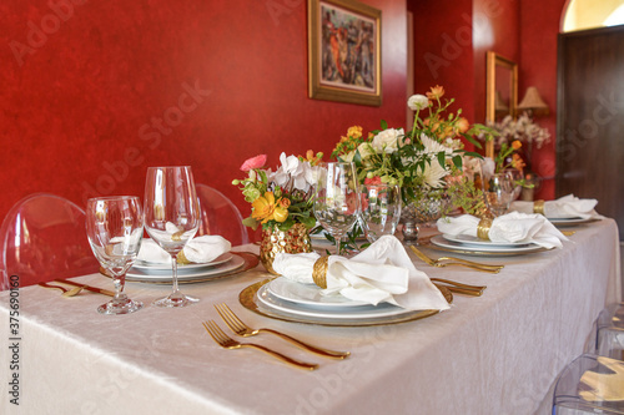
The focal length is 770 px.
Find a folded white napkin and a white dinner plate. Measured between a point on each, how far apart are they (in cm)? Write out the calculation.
Folded white napkin: at (370, 276), depth ≈ 113.8 cm
White dinner plate: at (328, 310), depth ≈ 114.6 cm
Offset across the image ≈ 8.1 cm
Depth offset = 114.6 - 113.8 = 0.8 cm
Total distance = √(offset across the image² + depth offset²) = √(8.1² + 0.8²) = 8.1 cm
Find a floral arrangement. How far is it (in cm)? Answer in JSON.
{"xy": [416, 150], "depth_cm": 178.5}
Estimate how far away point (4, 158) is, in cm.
238.3
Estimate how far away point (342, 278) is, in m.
1.17
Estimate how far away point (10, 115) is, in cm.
239.8
